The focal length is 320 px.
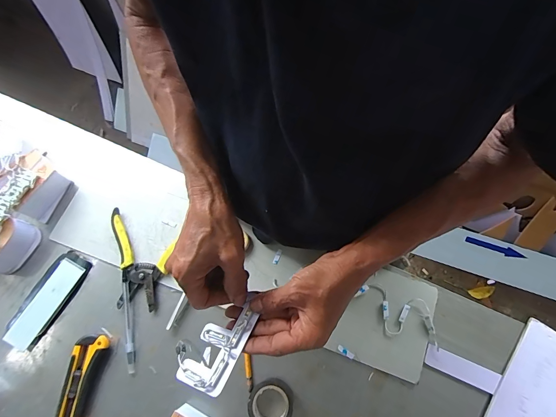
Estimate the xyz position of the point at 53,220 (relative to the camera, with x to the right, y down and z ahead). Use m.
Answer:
(-0.376, 0.021, 0.551)

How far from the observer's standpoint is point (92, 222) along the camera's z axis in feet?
1.791

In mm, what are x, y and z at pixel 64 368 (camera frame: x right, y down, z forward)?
(-308, 232, 468)

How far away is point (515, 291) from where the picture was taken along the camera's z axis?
1.174 meters

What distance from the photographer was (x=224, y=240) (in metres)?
0.314

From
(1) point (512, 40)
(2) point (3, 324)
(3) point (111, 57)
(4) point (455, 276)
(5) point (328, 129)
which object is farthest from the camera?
(3) point (111, 57)

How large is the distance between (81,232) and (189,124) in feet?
1.057

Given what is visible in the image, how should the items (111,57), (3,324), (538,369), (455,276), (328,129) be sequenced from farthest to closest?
(111,57) → (455,276) → (3,324) → (538,369) → (328,129)

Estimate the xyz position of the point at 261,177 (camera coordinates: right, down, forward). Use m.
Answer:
(-0.016, -0.032, 0.329)

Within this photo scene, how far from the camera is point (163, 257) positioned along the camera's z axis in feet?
1.640

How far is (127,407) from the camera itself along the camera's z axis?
0.444 m

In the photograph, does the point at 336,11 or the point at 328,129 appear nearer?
the point at 336,11

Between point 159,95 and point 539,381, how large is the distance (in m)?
0.612

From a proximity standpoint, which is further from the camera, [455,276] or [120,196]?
[455,276]

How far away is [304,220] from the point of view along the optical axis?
339mm

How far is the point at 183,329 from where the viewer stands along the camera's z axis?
1.548 ft

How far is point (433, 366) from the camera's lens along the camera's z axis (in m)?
0.428

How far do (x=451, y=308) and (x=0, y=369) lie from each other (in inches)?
26.19

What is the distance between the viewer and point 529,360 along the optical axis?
16.63 inches

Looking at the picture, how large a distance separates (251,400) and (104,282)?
0.287 metres

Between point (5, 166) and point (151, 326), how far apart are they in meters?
0.348

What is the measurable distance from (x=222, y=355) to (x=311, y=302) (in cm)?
10.8

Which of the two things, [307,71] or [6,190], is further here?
[6,190]
